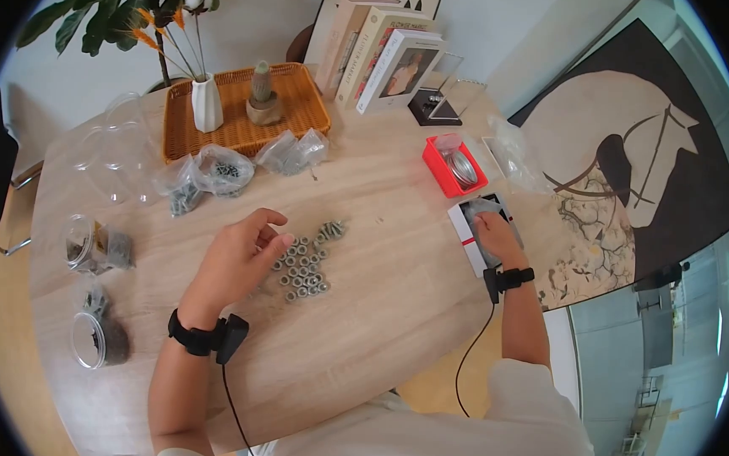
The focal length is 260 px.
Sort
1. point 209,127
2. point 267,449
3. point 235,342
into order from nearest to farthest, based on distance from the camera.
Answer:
1. point 235,342
2. point 267,449
3. point 209,127

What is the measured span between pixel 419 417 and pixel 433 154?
1.717ft

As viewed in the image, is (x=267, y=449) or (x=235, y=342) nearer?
(x=235, y=342)

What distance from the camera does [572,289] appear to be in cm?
113.6

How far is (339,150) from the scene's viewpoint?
0.538m

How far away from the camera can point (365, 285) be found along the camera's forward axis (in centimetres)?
44.6

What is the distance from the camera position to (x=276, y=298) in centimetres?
38.4

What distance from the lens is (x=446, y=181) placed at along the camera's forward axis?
22.17 inches

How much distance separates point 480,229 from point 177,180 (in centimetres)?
58.0

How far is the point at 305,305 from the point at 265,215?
169 mm

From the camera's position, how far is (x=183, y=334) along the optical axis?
218 millimetres

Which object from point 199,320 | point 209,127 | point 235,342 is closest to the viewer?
point 199,320

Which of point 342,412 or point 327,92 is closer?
point 342,412

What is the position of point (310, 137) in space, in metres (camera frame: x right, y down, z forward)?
(-0.098, -0.166, 0.448)

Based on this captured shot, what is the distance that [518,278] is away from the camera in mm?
407

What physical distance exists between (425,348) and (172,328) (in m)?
0.417

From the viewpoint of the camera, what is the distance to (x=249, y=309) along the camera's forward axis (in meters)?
0.359

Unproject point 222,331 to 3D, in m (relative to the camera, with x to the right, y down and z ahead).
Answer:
(-0.174, 0.125, 0.264)

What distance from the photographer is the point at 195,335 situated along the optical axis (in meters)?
0.225

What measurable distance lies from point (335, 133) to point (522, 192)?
22.61 inches

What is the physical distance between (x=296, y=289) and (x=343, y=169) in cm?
26.5

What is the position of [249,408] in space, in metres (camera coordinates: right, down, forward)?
(-0.181, 0.282, 0.303)

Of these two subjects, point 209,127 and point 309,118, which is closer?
point 209,127
